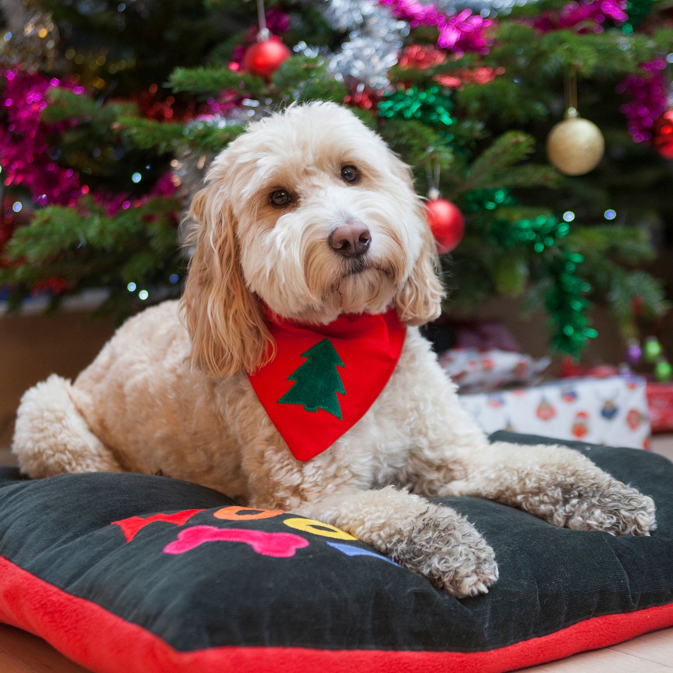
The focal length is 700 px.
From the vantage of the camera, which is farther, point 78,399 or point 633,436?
point 633,436

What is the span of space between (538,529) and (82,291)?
7.80 feet

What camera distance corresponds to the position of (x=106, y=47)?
3256mm

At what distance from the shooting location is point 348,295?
1556 millimetres

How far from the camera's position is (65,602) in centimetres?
124

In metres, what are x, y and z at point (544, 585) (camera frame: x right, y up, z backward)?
(0.38, -0.46, -1.29)

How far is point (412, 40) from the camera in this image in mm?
2775

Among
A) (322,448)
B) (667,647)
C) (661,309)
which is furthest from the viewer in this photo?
(661,309)

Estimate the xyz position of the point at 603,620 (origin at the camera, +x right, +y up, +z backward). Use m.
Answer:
(0.50, -0.53, -1.31)

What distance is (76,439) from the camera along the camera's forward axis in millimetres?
2023

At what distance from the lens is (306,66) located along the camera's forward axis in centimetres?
216

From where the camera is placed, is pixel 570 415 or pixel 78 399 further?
pixel 570 415

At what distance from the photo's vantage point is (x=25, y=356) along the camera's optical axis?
11.7 feet

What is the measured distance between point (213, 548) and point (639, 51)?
2297 mm

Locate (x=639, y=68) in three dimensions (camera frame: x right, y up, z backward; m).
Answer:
(1.20, 1.06, -2.77)

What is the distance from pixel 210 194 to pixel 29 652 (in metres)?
1.10

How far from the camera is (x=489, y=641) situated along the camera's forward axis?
1197 millimetres

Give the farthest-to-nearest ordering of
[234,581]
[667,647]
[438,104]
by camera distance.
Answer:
[438,104], [667,647], [234,581]

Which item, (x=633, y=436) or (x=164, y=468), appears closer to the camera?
(x=164, y=468)

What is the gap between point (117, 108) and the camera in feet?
8.43

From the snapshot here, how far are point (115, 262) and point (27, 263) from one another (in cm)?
43

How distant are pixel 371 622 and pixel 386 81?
6.02 feet

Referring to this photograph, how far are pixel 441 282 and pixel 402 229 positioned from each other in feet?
1.49
